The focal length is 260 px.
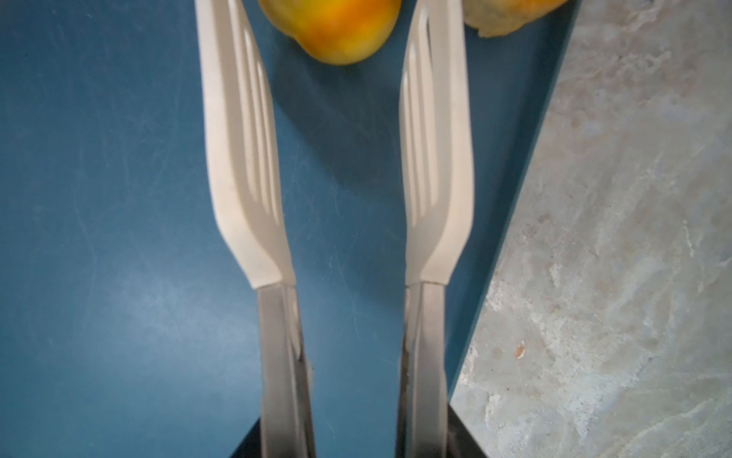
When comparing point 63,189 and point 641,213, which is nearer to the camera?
point 63,189

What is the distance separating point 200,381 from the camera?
0.465ft

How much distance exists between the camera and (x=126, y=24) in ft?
0.351

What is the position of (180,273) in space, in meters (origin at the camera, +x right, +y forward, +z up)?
(-0.086, 0.129, -0.012)

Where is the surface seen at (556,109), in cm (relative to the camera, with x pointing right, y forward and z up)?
(11.1, 14.0, 7.0)

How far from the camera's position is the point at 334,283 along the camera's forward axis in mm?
139

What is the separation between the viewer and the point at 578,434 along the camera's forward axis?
0.188 m

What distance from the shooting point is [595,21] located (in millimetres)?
133

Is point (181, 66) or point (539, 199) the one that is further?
point (539, 199)

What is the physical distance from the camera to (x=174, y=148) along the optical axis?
118 millimetres

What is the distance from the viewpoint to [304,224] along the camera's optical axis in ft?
0.429

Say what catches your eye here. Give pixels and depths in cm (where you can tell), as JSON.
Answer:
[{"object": "bun", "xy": [507, 15], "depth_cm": 10.0}, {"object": "roll", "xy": [336, 28]}]

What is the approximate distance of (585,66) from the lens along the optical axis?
0.448 ft

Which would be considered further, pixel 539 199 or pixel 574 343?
pixel 574 343

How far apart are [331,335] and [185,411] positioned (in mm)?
91

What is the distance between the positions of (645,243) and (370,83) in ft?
0.634

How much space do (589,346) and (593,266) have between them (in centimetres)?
5.3

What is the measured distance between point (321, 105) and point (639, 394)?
0.929 ft
